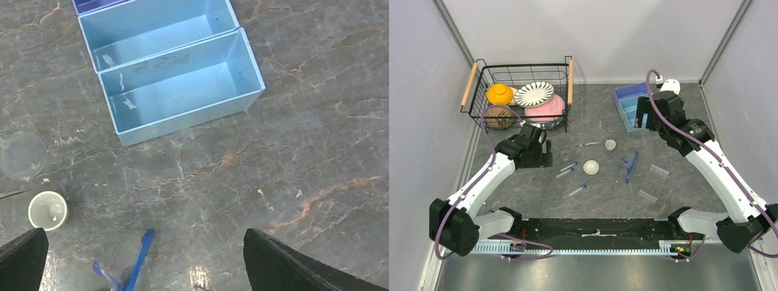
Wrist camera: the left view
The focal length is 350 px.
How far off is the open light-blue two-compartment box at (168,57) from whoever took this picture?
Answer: 15.7 in
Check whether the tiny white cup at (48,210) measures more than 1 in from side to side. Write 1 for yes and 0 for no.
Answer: 1
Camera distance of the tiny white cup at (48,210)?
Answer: 16.4 in
